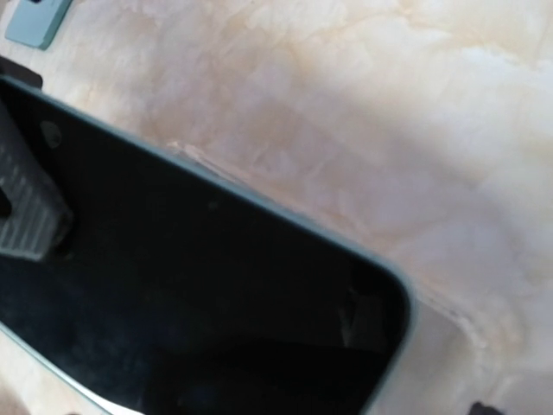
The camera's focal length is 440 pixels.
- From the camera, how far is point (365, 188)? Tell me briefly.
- In camera coordinates, point (365, 188) has a depth of 13.2 centimeters.
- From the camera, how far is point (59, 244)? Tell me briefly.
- In camera coordinates, point (59, 244) has a depth of 11.0 centimeters.
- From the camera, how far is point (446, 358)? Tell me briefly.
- In camera coordinates, point (446, 358) has a depth of 10.7 centimeters.
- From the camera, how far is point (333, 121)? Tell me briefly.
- In camera coordinates, point (333, 121) has a depth of 14.5 centimeters.
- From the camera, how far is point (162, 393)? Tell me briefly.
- In camera coordinates, point (162, 393) has a depth of 10.2 centimeters.
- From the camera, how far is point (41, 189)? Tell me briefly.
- In camera coordinates, point (41, 189) has a depth of 10.7 centimeters.
